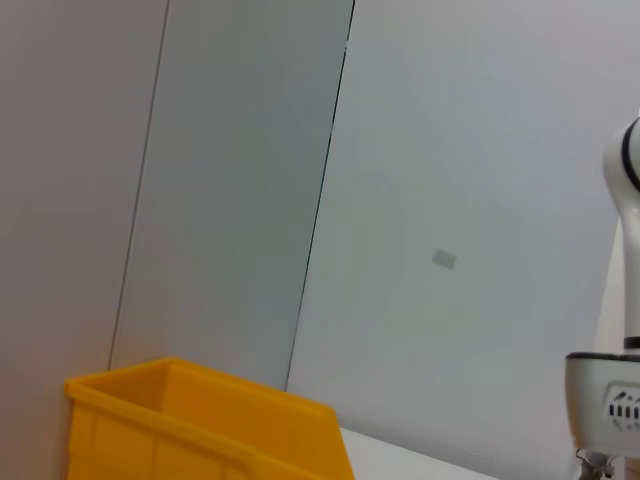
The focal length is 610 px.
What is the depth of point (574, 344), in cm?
81.1
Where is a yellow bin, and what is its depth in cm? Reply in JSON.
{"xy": [172, 419], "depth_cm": 46.0}
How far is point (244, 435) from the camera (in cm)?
57.9
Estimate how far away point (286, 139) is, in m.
0.79
